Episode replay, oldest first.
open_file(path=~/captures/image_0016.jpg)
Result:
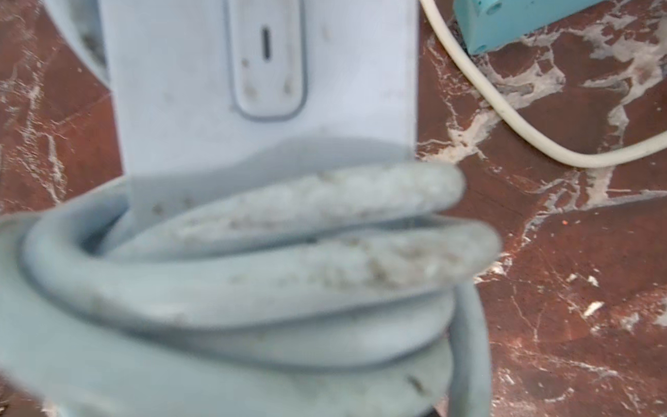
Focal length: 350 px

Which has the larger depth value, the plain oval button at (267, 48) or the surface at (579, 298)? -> the surface at (579, 298)
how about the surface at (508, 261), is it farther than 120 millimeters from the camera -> yes
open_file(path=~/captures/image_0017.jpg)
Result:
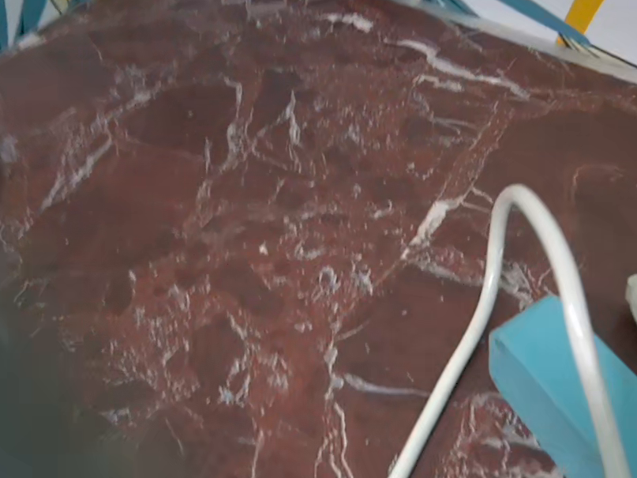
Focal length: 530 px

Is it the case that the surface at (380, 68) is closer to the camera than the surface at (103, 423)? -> no
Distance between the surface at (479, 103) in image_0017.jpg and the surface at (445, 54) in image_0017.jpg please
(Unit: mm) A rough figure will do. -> 60 millimeters
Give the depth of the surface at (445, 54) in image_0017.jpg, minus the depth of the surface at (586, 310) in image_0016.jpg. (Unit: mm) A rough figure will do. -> 189 millimeters
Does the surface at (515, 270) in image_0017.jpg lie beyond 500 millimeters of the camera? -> no
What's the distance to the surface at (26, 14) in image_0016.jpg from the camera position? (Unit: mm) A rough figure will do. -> 320 millimeters
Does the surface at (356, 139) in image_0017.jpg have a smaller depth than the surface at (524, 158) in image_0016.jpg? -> no
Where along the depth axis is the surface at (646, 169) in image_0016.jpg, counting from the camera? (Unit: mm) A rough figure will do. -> 207 millimeters
